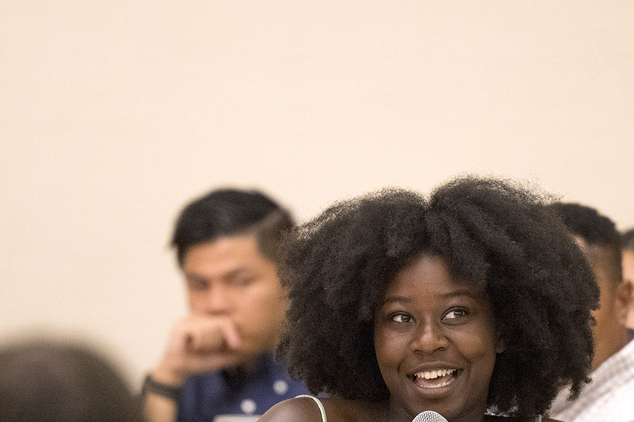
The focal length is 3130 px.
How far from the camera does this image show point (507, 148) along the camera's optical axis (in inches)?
466

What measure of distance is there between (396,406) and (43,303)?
5.67m

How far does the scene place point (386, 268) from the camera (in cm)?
614

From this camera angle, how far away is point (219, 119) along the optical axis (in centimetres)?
1176

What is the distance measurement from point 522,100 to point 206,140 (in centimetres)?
120

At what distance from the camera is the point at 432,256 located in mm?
6096

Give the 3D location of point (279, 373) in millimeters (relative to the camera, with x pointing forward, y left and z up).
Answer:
(10311, 125, -537)

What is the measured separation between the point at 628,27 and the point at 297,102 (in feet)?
4.20

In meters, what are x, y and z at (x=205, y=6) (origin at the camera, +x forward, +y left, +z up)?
(11.77, 0.42, 0.77)

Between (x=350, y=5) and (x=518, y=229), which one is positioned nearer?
(x=518, y=229)

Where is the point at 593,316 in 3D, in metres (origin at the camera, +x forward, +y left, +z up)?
(7.21, -0.64, -0.24)

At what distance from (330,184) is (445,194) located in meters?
5.40

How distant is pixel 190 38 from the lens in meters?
11.8

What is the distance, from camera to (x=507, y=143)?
11.8 meters

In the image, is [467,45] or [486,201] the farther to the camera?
[467,45]

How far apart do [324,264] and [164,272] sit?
544 cm

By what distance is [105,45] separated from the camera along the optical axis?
11.7m

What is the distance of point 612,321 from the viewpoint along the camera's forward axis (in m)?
8.14

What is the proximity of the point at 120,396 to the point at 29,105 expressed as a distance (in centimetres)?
913

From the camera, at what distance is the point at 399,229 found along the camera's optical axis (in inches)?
241
